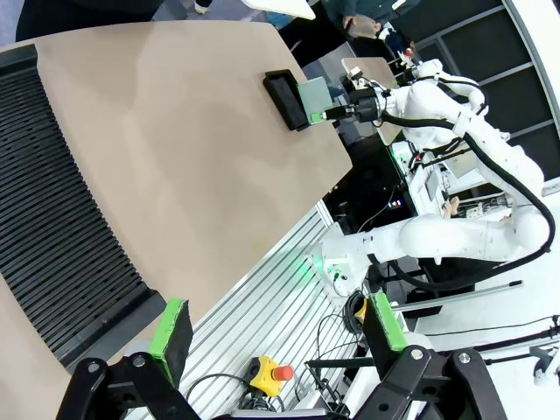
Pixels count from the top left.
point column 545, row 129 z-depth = 339.6 cm
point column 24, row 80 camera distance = 34.3 cm
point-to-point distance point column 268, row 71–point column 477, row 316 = 351.6 cm
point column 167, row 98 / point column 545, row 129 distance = 515.0 cm
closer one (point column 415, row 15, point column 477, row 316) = point column 477, row 316
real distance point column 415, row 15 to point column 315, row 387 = 468.2 cm
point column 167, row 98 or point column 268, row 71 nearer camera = point column 167, row 98
